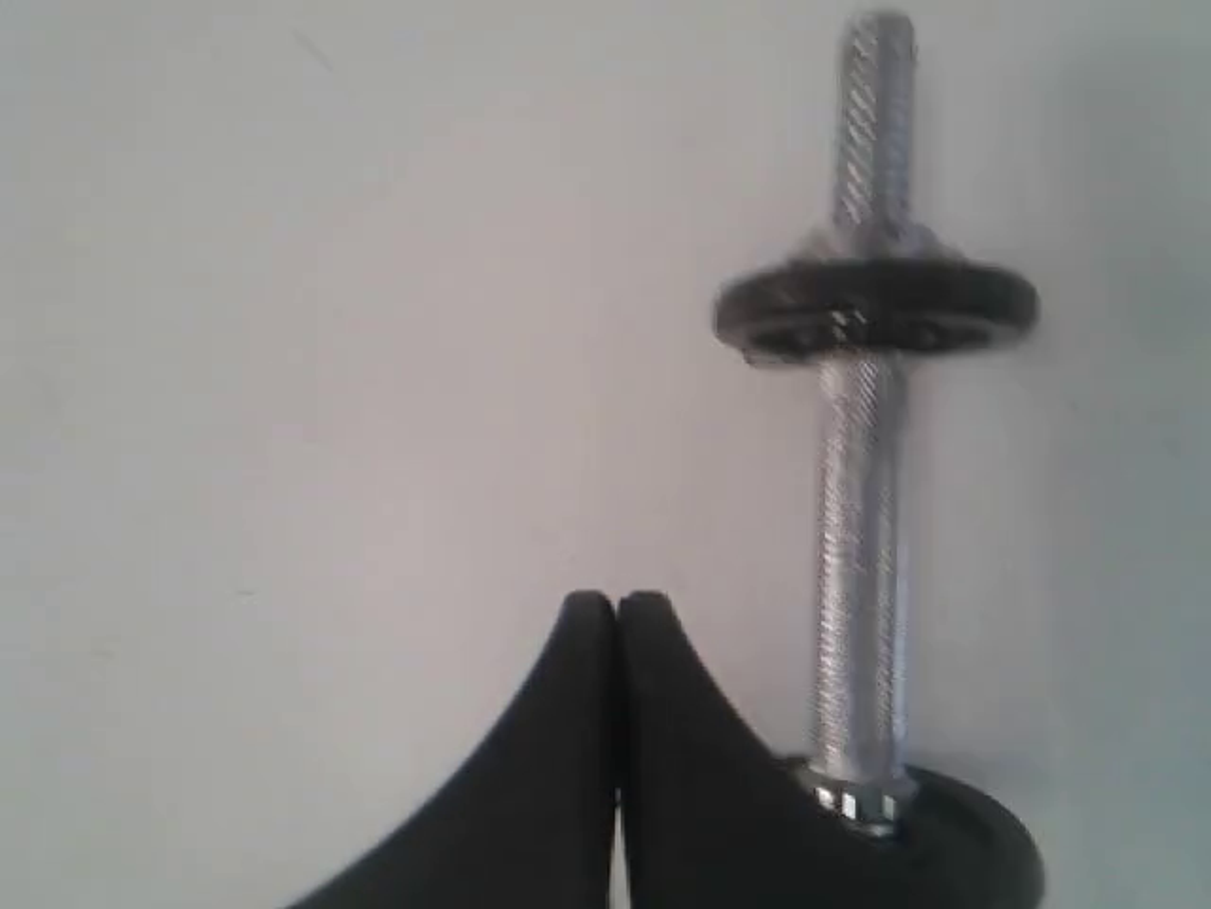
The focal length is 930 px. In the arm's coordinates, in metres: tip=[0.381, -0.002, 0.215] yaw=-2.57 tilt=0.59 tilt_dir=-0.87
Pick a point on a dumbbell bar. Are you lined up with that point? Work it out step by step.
Dumbbell bar: at (861, 550)
Going straight down, the gripper lands at: (658, 642)
Offset right in the image ≈ 0.063 m
Offset up in the image ≈ 0.027 m
Image right, in the arm's axes = (cos(yaw), sin(yaw)) = (cos(-2.57), sin(-2.57)) = (-0.841, -0.541)
Image up, in the arm's axes = (-sin(yaw), cos(yaw)) = (0.541, -0.841)
Move = offset right × image right + offset up × image up = 0.063 × (-0.841, -0.541) + 0.027 × (0.541, -0.841) = (-0.038, -0.057) m
Target = tip + move = (0.381, -0.002) + (-0.038, -0.057) = (0.343, -0.059) m
Distance to move = √((-0.038)² + (-0.057)²) = 0.069 m
Lined up (within 0.02 m)? 0.069 ≥ 0.02, so no
